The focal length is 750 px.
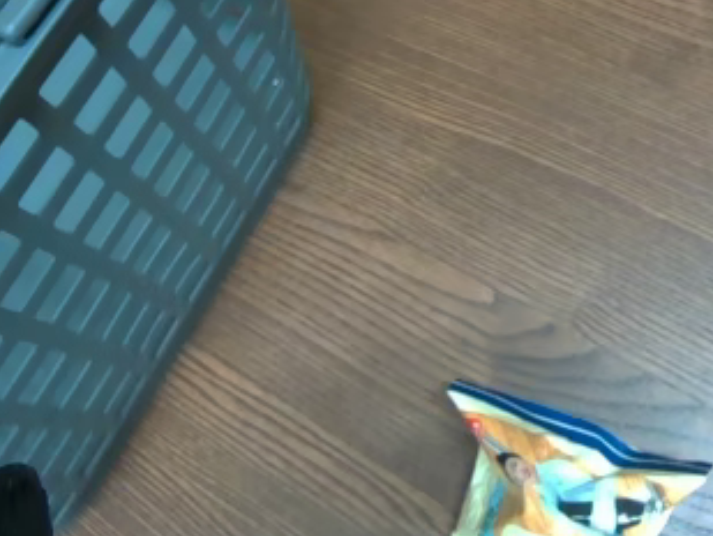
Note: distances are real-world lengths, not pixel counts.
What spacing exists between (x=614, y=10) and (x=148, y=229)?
33.9 cm

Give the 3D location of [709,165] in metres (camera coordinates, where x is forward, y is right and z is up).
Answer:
(0.444, 0.219, 0.064)

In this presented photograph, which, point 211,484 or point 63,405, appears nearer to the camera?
point 63,405

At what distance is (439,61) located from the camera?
0.509 meters

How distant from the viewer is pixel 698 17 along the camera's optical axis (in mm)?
474

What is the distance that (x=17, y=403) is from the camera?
13.26 inches

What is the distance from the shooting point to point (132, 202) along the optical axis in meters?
0.341

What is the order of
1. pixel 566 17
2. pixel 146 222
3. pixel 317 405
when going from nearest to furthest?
pixel 146 222, pixel 317 405, pixel 566 17

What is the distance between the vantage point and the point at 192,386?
1.571 ft

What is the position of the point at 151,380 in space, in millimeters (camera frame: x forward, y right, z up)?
(448, -117, -64)

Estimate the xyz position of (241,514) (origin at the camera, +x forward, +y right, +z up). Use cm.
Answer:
(44.9, -6.6, -14.3)

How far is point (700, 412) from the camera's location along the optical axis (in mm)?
405

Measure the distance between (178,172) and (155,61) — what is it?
66 mm

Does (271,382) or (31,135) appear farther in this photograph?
(271,382)

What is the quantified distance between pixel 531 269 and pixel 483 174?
2.78 inches

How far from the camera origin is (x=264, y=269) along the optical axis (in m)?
0.491

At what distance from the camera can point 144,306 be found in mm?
395

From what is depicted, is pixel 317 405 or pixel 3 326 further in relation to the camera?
pixel 317 405

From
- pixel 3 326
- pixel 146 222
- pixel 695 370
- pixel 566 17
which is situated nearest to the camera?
pixel 3 326

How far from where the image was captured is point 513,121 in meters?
0.482

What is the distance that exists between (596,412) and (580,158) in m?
0.159

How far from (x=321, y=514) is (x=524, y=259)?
0.627ft

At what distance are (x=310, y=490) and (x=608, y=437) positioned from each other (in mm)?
173
